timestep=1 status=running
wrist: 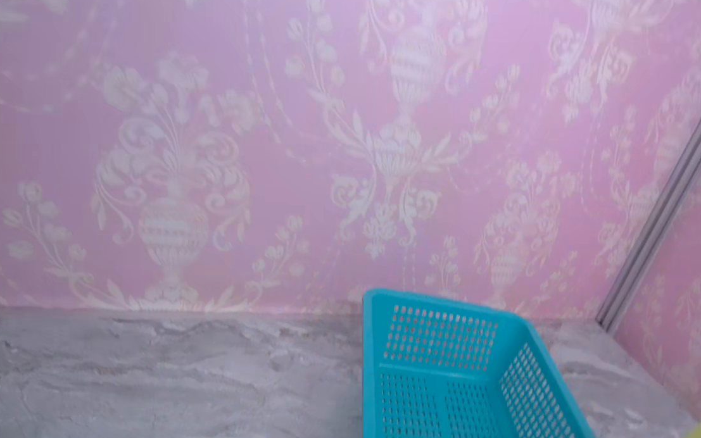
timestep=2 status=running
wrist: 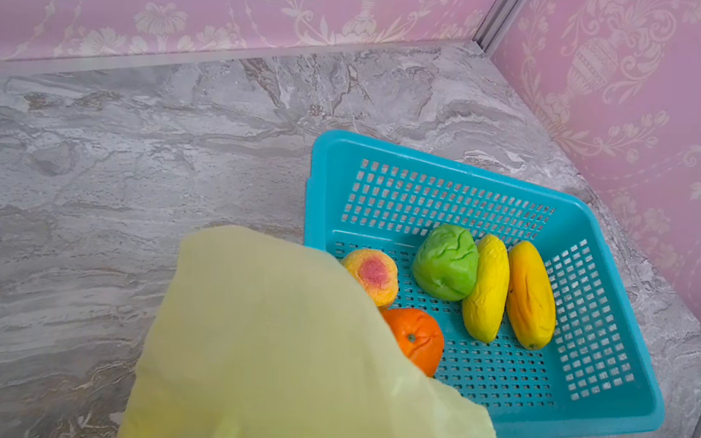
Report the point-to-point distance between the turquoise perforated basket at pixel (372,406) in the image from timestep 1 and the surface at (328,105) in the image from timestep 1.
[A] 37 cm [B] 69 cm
A
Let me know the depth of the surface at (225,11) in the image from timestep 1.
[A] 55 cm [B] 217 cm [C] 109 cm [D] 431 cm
A
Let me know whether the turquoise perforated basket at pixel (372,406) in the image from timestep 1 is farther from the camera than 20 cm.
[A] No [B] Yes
B
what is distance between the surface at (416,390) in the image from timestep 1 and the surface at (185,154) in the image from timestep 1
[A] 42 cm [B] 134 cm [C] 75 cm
A
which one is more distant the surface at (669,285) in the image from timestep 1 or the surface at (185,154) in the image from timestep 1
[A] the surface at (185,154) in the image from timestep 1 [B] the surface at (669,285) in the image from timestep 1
B
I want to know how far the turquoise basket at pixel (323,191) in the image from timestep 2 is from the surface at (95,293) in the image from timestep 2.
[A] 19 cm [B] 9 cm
A
